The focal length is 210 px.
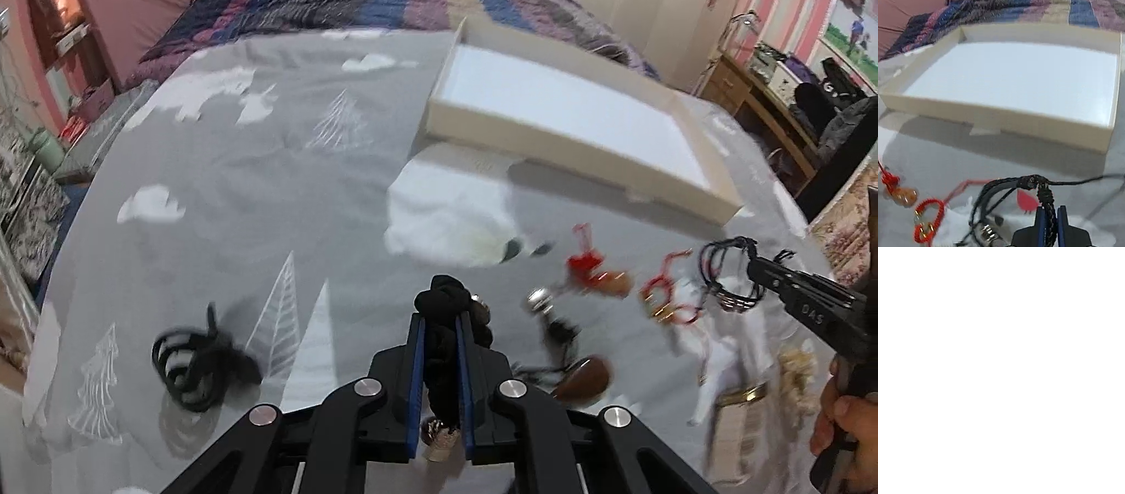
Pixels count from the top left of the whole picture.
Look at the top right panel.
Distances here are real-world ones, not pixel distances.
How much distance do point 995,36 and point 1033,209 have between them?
34.4 centimetres

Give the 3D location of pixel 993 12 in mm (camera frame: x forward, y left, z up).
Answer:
(1453, 107, 860)

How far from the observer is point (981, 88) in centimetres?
28.0

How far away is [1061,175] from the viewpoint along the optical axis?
16.5 centimetres

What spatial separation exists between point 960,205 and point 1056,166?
0.296 ft

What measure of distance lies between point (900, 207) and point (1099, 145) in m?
0.20

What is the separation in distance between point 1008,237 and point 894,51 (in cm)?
165.4

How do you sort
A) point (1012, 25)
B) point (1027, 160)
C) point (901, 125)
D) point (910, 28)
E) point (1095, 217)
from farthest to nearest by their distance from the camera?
point (910, 28) → point (1012, 25) → point (901, 125) → point (1027, 160) → point (1095, 217)

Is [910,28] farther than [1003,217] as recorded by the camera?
Yes

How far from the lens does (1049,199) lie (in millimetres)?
119

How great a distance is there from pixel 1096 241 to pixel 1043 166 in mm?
79

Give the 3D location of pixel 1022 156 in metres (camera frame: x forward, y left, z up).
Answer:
(0.187, -0.019, -0.030)

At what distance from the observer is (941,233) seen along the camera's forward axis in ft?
0.50

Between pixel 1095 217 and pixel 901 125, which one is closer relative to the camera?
pixel 1095 217

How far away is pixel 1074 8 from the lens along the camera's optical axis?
1.25 meters

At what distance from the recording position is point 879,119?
0.30m

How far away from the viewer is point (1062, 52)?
31.6cm

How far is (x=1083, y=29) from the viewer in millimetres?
312

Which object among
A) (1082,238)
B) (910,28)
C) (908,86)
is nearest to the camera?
(1082,238)

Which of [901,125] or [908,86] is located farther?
[908,86]

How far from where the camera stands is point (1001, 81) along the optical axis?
283mm

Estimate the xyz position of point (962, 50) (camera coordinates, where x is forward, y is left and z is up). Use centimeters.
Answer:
(39.8, 8.2, 14.7)

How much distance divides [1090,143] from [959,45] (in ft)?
1.18
